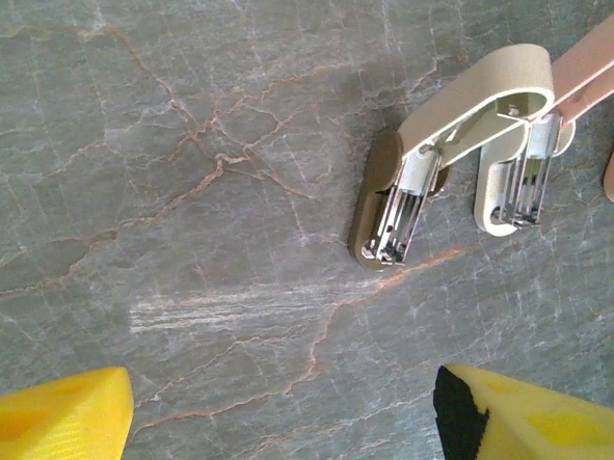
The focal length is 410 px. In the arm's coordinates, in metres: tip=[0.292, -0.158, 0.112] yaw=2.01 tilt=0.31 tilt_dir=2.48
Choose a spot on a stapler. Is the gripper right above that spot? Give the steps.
Stapler: pixel (504, 91)
Going straight down, the gripper lands at: (222, 247)
Offset right in the image ~ 0.078 m
Offset up in the image ~ 0.064 m
Image right, in the arm's axes = (cos(yaw), sin(yaw)) = (cos(2.01), sin(2.01)) = (-0.425, 0.905)
Image up, in the arm's axes = (-sin(yaw), cos(yaw)) = (-0.905, -0.425)
Move = offset right * image right + offset up * image up = 0.078 * (-0.425, 0.905) + 0.064 * (-0.905, -0.425) = (-0.091, 0.043) m
Goal = tip + move = (0.292, -0.158) + (-0.091, 0.043) = (0.201, -0.115) m
Length of the move = sqrt((-0.091)**2 + 0.043**2) = 0.101 m
Lined up (within 0.02 m)? 0.101 >= 0.02, so no
